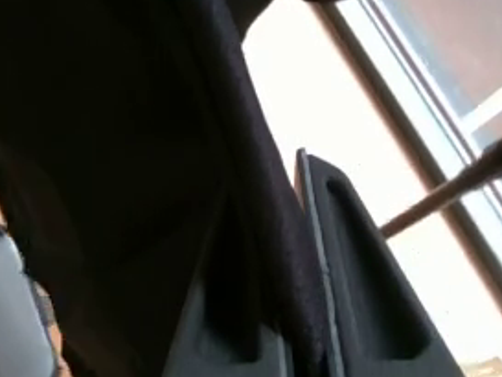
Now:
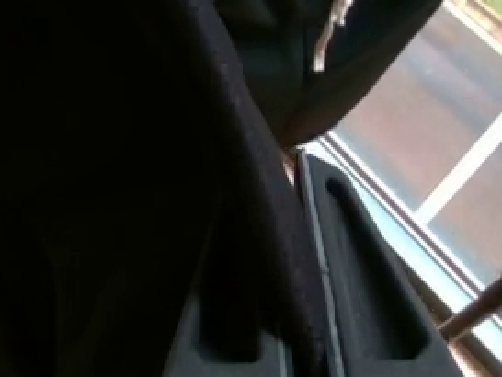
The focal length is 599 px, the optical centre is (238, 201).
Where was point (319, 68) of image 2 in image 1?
out of view
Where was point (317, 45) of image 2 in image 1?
out of view
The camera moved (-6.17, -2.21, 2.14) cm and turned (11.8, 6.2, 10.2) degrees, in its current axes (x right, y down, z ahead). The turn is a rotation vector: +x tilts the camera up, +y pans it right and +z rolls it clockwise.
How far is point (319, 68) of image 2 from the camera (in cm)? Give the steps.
In image 1: out of view, so can't triangulate
Estimated depth ≈ 46.9 cm
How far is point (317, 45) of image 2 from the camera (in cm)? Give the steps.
In image 1: out of view, so can't triangulate
Estimated depth ≈ 45.1 cm
